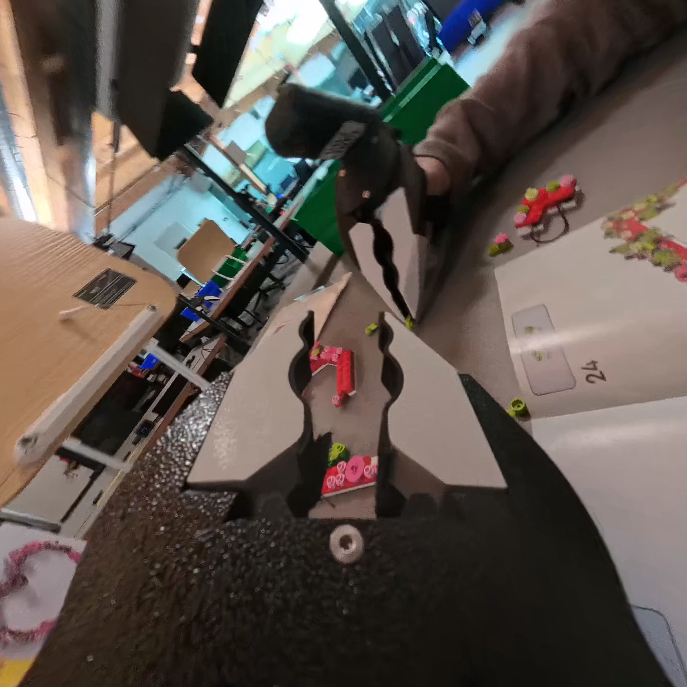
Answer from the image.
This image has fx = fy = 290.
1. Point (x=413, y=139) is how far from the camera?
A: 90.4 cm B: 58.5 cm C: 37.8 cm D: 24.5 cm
C
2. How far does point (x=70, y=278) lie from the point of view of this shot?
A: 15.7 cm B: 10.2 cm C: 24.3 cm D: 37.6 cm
D
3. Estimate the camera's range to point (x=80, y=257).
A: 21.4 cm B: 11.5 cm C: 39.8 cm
C
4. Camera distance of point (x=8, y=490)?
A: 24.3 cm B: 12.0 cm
A
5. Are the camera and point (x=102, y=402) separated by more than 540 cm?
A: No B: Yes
A
